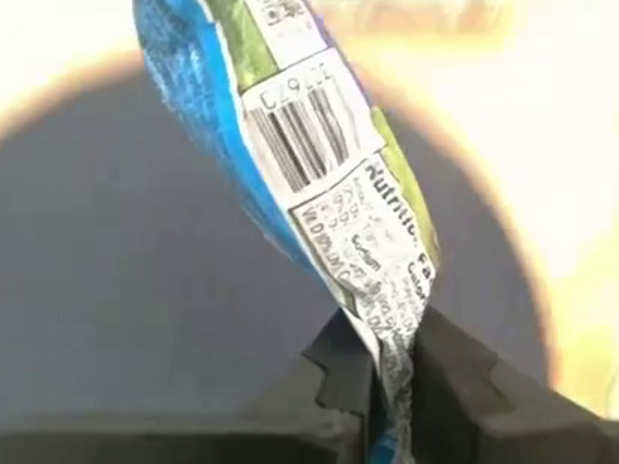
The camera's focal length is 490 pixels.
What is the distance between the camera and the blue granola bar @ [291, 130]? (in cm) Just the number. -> 7.9
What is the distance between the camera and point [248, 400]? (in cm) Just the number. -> 26.2
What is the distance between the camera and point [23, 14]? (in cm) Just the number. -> 30.2
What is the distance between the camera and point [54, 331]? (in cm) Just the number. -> 27.0
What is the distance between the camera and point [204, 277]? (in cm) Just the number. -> 27.2
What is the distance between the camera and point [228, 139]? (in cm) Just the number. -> 8.0
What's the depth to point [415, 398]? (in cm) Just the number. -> 7.6
